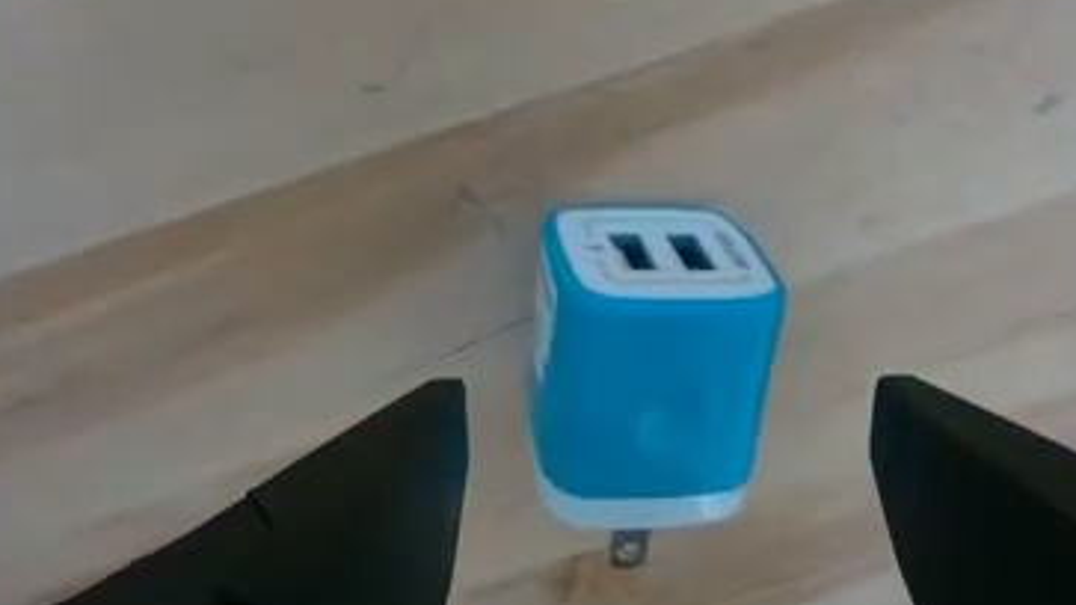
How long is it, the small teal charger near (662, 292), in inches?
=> 1.8 inches
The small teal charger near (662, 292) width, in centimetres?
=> 3.1 centimetres
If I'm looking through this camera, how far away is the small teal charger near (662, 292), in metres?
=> 0.120 metres
